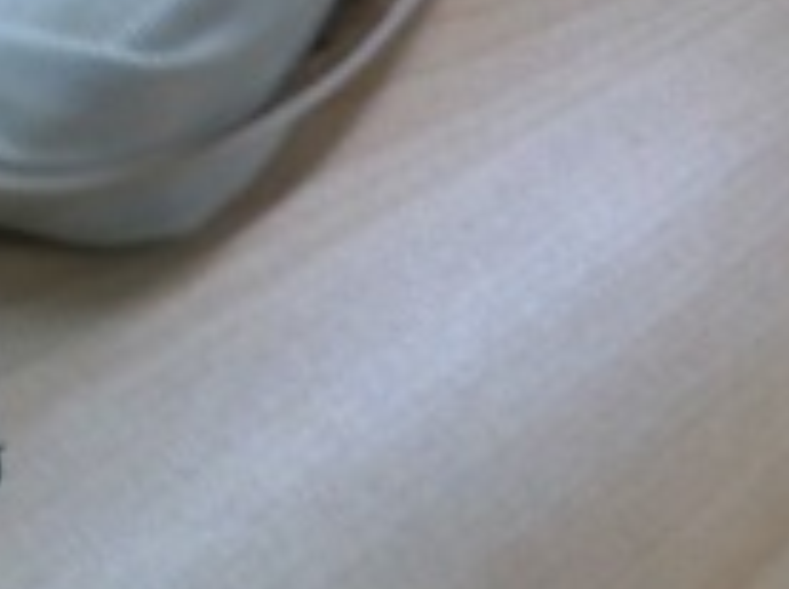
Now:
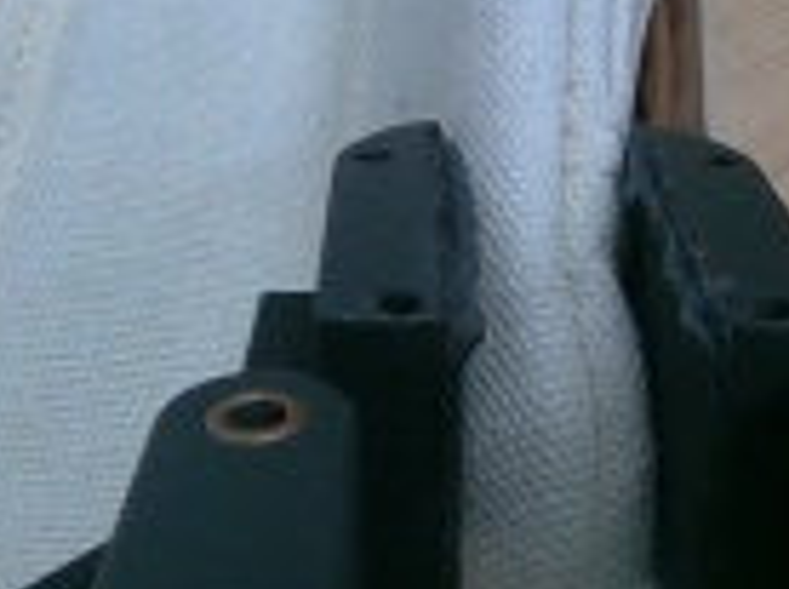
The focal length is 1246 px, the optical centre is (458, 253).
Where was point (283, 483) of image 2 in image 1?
on the gripper
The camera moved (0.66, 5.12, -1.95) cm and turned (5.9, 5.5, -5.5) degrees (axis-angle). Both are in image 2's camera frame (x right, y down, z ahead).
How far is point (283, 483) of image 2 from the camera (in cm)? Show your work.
Same point in image 1: it moves with the camera, so can't triangulate
Depth by eye ≈ 7.0 cm
